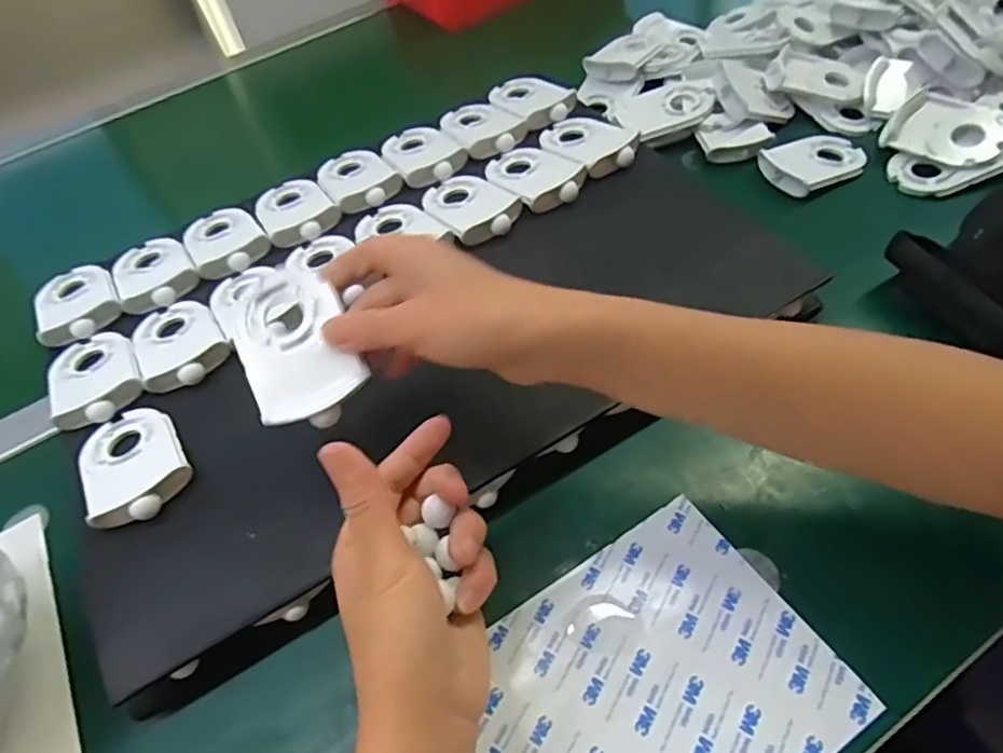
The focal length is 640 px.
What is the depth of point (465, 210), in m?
0.490
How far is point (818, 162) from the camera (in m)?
0.526
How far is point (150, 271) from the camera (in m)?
0.492
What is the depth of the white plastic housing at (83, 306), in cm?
49.1
